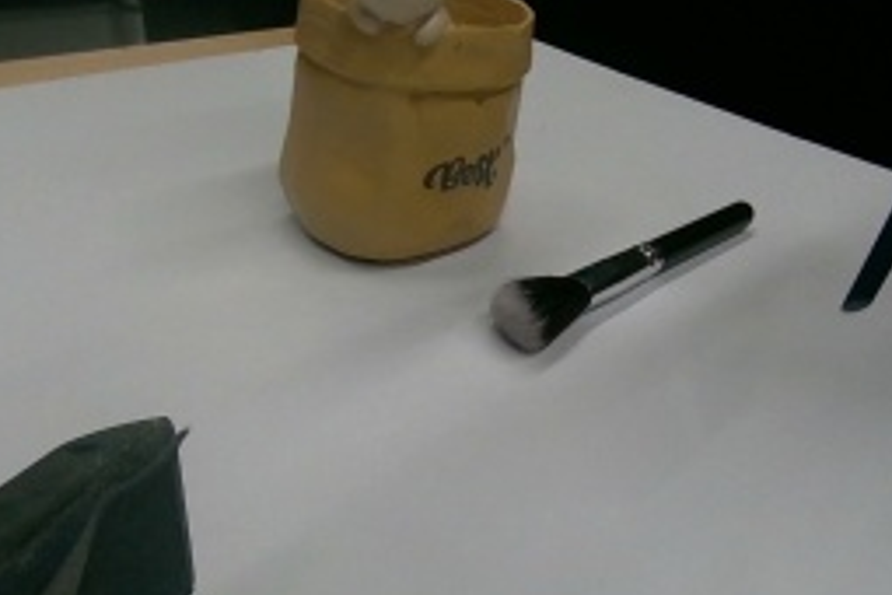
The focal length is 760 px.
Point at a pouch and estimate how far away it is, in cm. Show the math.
Position in the image: (400, 134)
Opposite edges: (293, 110), (512, 134)
Span in pixels = sqrt((512 - 293)^2 + (134 - 110)^2) = 220 px
Physical span ≈ 7.3 cm
Distance from the camera = focal length * physical span / span in pixels = 760 * 7.3 / 220 = 25.2 cm
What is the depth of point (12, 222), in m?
0.258
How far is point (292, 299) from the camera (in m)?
0.244
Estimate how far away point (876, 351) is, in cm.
26.9
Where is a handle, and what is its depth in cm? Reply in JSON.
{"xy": [676, 236], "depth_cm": 28.7}
